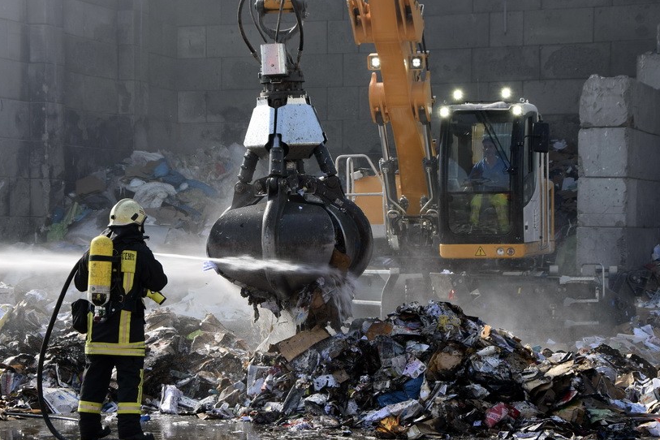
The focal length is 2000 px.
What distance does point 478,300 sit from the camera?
24.2 meters

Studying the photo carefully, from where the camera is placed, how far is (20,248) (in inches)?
1163

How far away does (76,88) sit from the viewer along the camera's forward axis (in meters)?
33.0

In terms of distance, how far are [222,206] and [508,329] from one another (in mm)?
10184

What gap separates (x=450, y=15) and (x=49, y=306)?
40.9 ft

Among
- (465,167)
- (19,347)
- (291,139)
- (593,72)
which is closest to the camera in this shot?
(291,139)

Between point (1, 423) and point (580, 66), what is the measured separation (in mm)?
19527

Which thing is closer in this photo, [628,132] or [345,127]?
[628,132]

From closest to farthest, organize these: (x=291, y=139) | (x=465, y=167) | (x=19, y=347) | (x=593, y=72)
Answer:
(x=291, y=139) → (x=19, y=347) → (x=465, y=167) → (x=593, y=72)

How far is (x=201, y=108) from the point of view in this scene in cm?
3636

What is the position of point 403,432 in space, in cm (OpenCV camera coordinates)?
(49, 141, 1332)

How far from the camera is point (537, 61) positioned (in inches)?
1301

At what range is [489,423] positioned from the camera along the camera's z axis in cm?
1346

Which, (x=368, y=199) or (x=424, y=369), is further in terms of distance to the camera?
(x=368, y=199)

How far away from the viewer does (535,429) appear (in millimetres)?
13216

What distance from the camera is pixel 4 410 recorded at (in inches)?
610

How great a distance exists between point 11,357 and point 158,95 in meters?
19.0

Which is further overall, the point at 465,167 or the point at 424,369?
the point at 465,167

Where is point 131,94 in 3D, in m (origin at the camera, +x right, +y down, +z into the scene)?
(-3.45, -2.19, 34.82)

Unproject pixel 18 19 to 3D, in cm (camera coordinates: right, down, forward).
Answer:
(-484, -312, 3102)

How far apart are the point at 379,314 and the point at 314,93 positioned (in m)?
12.6

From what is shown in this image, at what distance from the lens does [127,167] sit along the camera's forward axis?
34006 millimetres

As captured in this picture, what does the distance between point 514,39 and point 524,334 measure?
10329 mm
